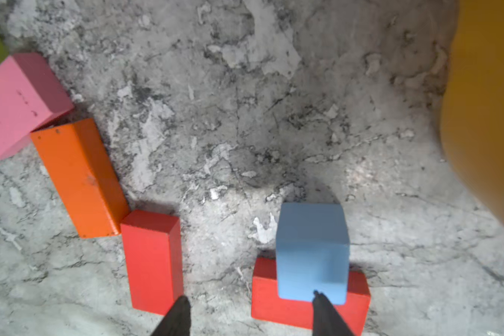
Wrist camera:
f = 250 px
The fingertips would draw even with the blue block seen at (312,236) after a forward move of 0.7 inches.
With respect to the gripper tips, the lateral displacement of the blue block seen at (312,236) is 0.9 inches right.
